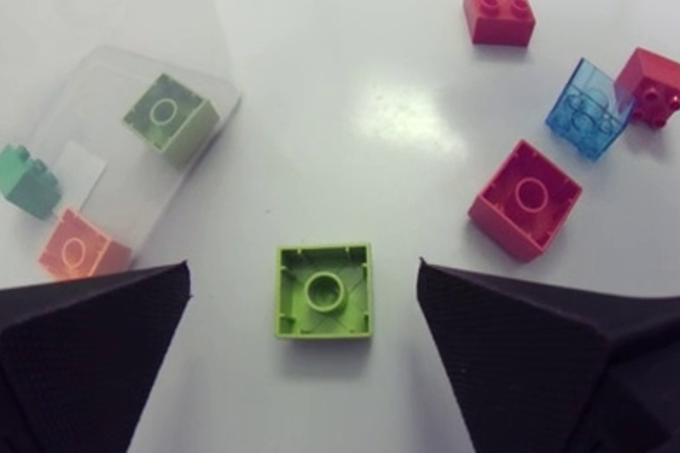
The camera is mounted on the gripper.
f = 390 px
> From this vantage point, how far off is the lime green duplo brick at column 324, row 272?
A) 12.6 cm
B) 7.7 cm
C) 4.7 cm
A)
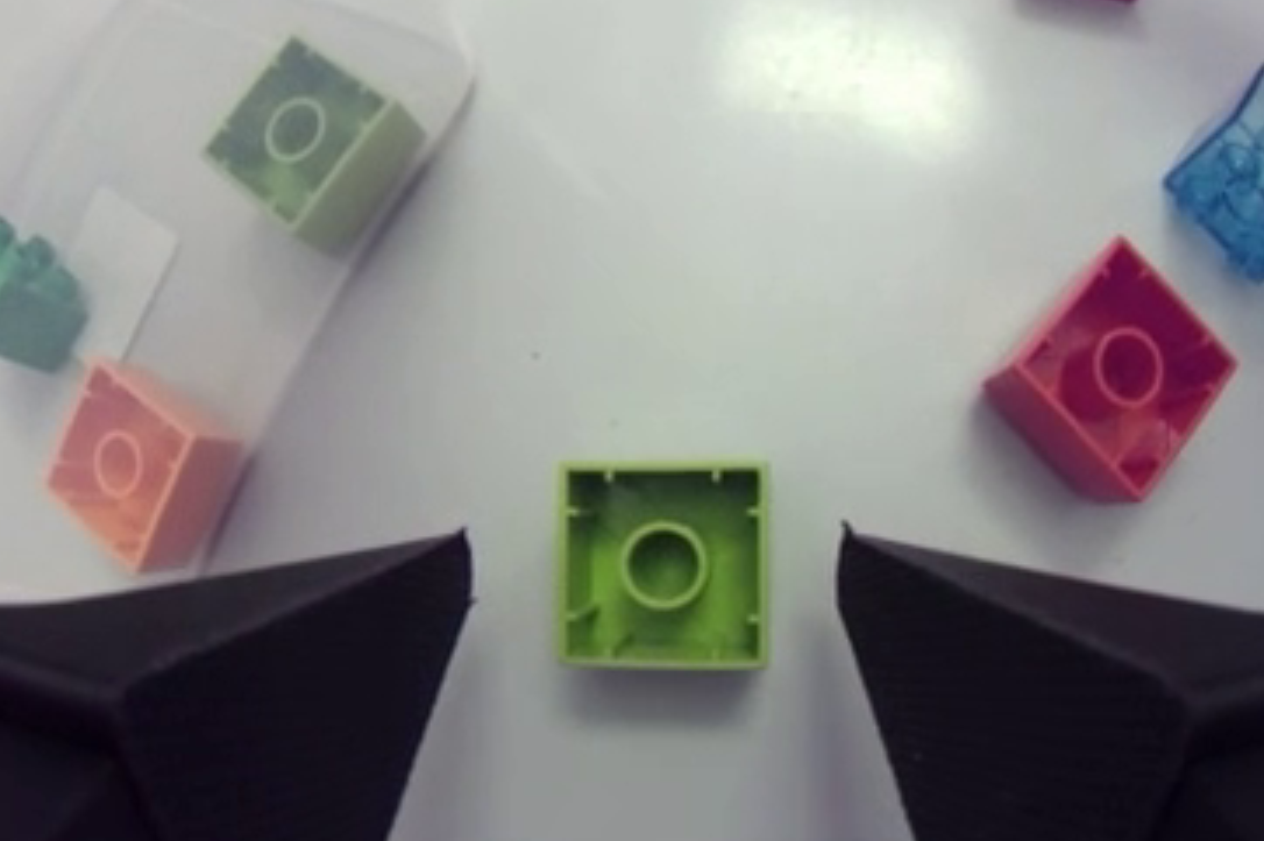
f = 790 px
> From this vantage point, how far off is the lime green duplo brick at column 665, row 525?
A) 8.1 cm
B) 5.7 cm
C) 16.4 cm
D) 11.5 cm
D)
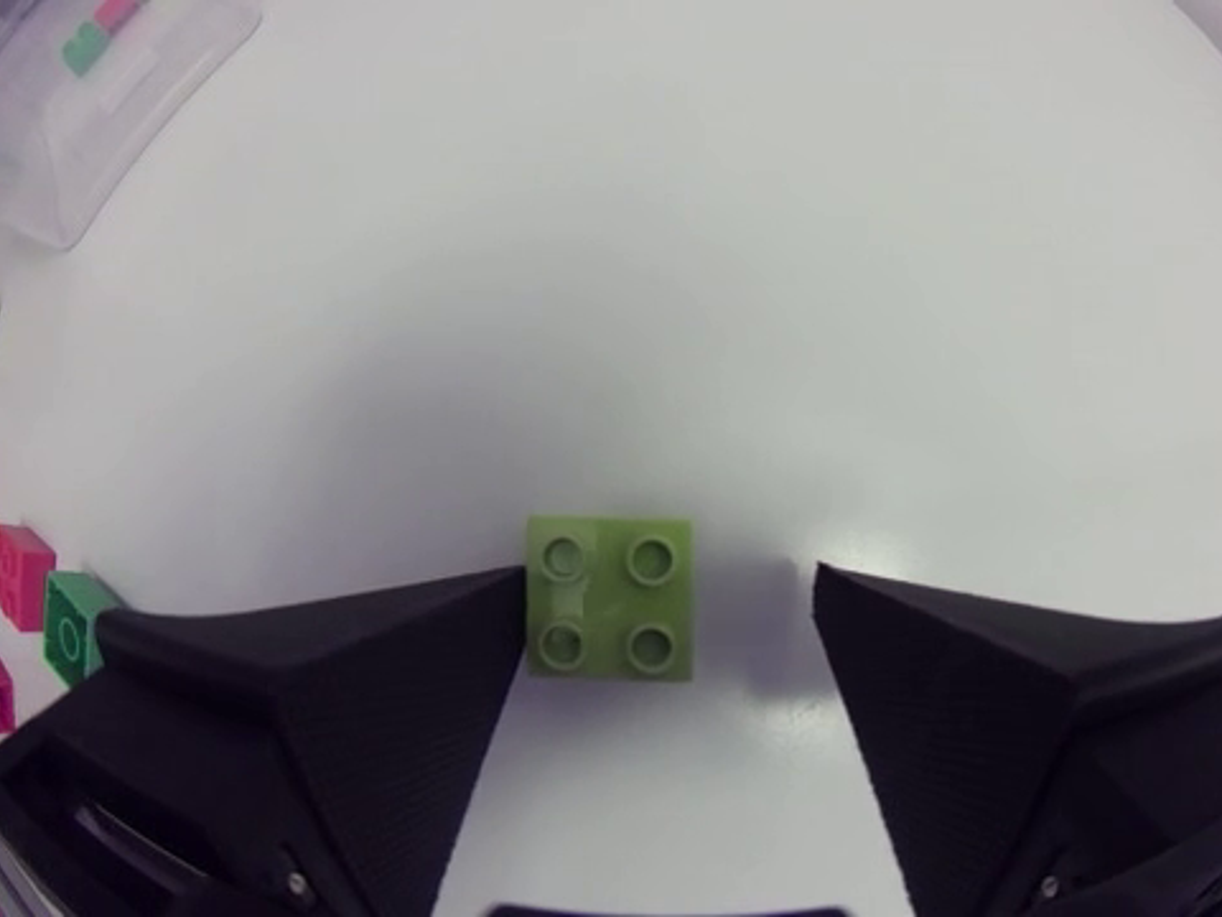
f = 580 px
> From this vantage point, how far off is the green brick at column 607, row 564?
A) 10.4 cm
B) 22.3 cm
A)
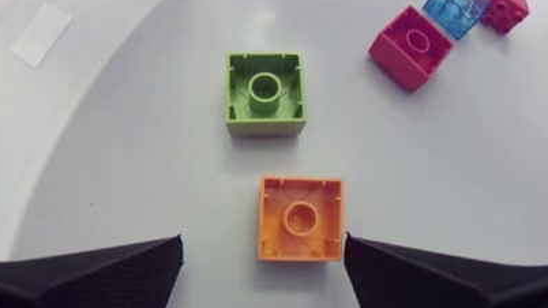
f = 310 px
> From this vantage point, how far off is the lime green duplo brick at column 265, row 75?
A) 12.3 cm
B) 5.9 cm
A)
